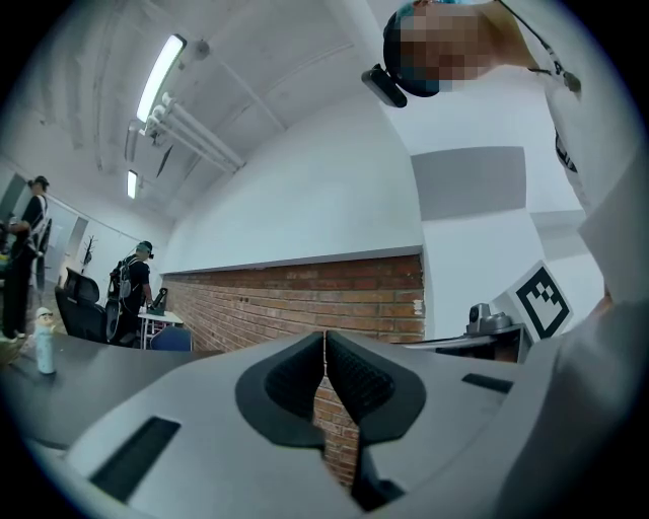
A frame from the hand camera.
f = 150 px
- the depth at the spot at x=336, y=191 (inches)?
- 30.6 inches
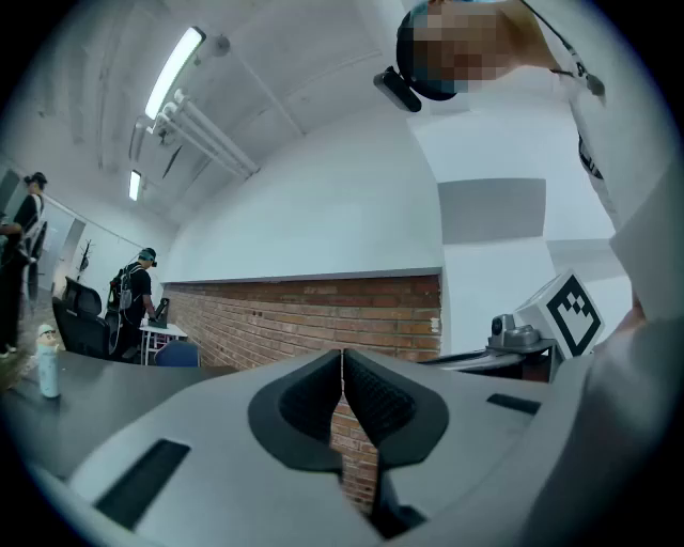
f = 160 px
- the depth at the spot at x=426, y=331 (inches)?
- 24.6 inches
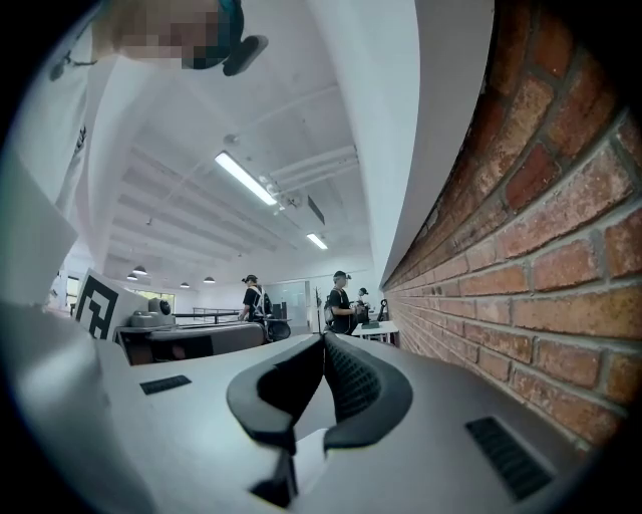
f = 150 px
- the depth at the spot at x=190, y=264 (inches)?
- 197.6 inches
